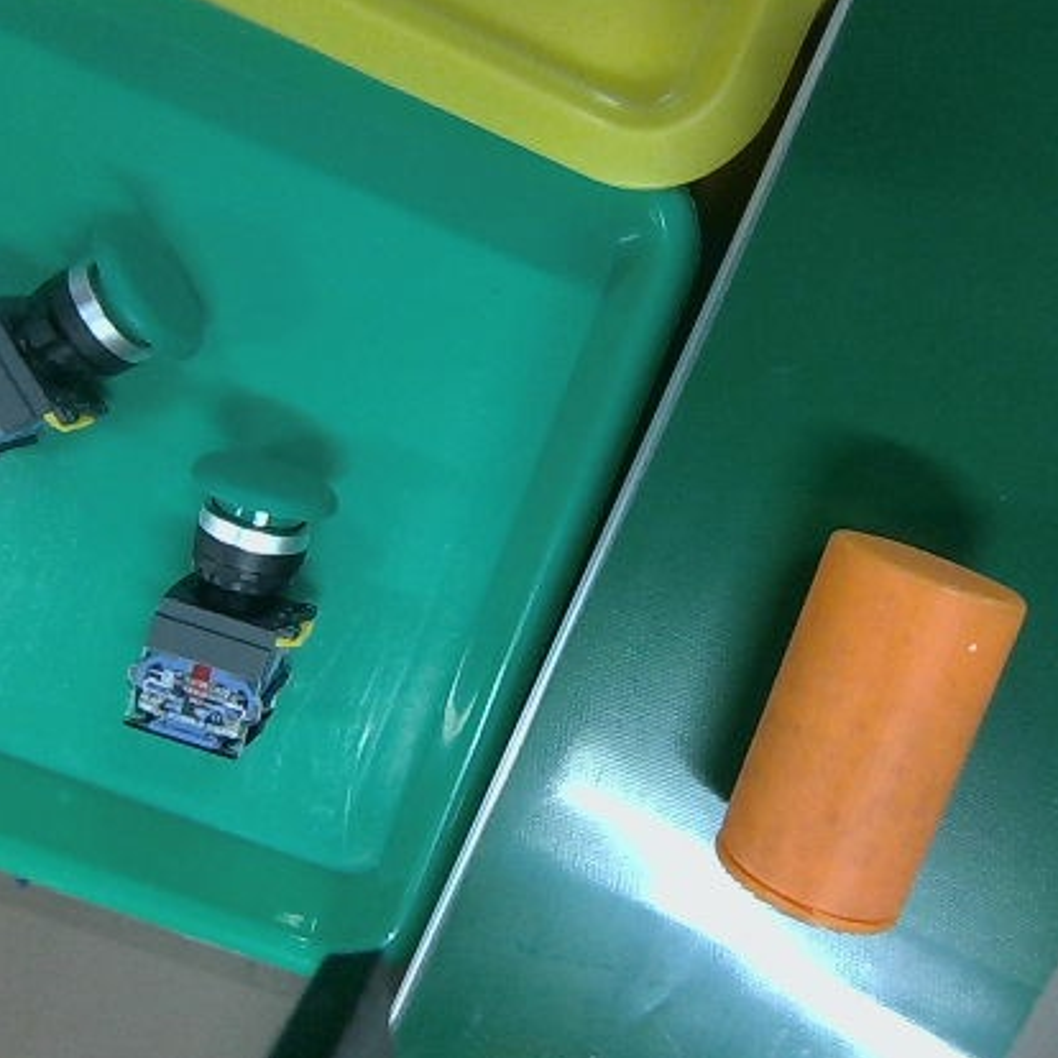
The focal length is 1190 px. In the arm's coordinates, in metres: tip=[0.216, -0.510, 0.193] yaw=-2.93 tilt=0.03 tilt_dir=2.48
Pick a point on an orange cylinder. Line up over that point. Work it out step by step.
Orange cylinder: pixel (900, 645)
Going straight down, the gripper lands at: (693, 710)
Offset right in the picture ~ 0.043 m
Offset up in the picture ~ 0.023 m
Picture right, in the arm's axes = (cos(yaw), sin(yaw)) = (cos(-2.93), sin(-2.93)) = (-0.978, -0.210)
Picture up, in the arm's axes = (-sin(yaw), cos(yaw)) = (0.210, -0.978)
Move = offset right * picture right + offset up * picture up = 0.043 * (-0.978, -0.210) + 0.023 * (0.210, -0.978) = (-0.037, -0.032) m
Goal = tip + move = (0.216, -0.510) + (-0.037, -0.032) = (0.179, -0.542) m
Distance to move = sqrt((-0.037)**2 + (-0.032)**2) = 0.049 m
Already lined up (within 0.02 m)? 0.049 >= 0.02, so no
